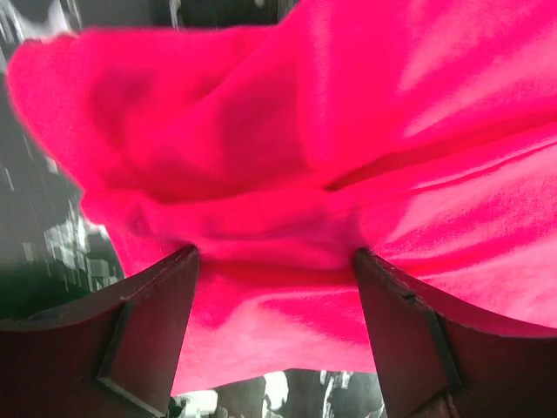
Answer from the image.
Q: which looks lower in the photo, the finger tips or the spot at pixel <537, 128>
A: the finger tips
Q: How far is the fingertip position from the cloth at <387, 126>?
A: 0.071 m
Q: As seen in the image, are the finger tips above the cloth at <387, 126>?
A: no
